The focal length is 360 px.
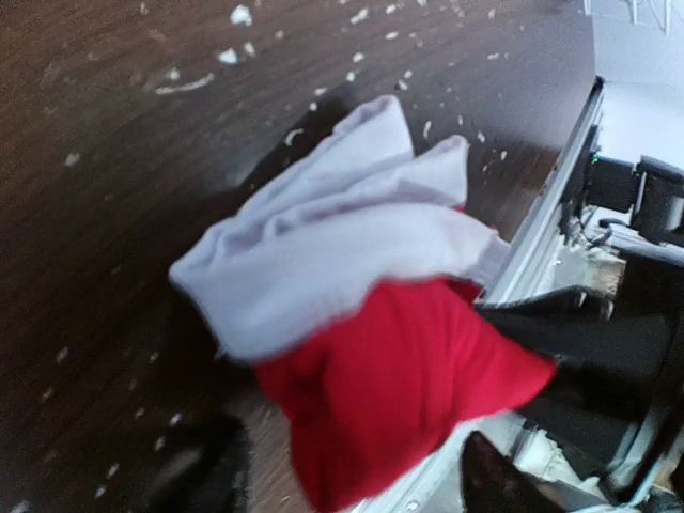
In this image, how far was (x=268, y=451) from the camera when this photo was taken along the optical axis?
0.103 meters

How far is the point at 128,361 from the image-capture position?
6.4cm

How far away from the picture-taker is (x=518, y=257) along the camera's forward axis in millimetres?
243

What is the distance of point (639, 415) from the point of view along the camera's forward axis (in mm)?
89

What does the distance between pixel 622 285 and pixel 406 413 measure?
118 millimetres

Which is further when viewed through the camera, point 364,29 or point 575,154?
point 575,154

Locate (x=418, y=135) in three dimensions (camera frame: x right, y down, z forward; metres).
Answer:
(0.022, -0.044, 0.114)

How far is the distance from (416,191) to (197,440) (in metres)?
0.088

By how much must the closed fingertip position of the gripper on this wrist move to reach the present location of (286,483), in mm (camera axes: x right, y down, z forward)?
(-25, 28, 22)

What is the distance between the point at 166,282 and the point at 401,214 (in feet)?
0.179

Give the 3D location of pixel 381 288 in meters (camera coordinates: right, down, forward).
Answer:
(0.006, 0.005, 0.077)

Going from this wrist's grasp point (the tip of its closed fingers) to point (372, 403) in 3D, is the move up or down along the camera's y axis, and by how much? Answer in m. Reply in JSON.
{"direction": "up", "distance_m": 0.025}

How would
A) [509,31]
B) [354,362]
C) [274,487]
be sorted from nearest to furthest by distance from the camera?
[354,362]
[274,487]
[509,31]

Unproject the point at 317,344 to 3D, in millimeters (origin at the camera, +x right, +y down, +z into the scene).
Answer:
(-7, 16, 71)

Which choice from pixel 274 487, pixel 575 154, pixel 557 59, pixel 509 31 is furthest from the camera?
pixel 575 154

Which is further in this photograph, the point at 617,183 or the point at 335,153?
the point at 617,183

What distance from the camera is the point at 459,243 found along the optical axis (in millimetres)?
101

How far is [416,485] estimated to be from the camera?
0.219 m

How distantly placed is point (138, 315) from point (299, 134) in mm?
54

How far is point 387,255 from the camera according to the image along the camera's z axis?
81 millimetres

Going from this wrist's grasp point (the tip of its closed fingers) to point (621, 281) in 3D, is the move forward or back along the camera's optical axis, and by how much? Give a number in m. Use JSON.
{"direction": "forward", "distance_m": 0.031}

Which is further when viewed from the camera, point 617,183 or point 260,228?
point 617,183

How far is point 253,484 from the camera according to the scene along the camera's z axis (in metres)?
0.102

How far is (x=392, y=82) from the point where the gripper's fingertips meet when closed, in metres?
0.108

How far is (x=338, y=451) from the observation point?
6.8 centimetres

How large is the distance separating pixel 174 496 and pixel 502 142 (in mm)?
196

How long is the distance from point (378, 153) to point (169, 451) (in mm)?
92
